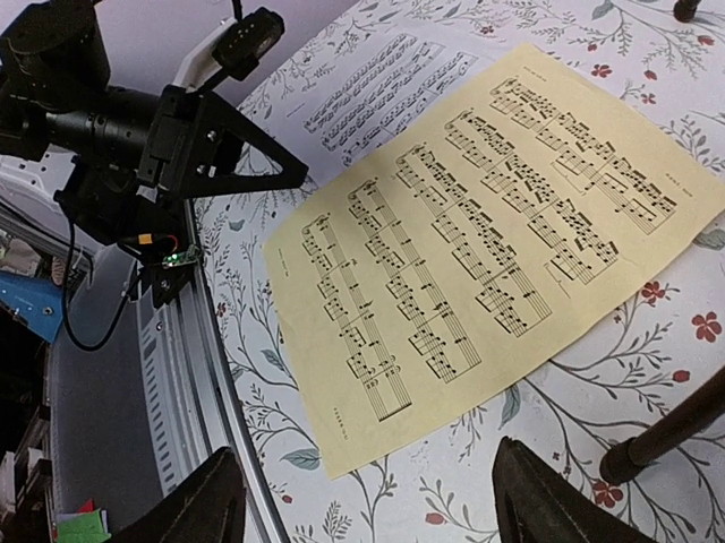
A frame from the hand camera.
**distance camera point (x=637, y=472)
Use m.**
Around 0.121 meters

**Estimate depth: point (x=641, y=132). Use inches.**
Around 7.6 inches

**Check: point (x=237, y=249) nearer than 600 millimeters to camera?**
Yes

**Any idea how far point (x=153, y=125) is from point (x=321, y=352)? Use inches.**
Around 7.2 inches

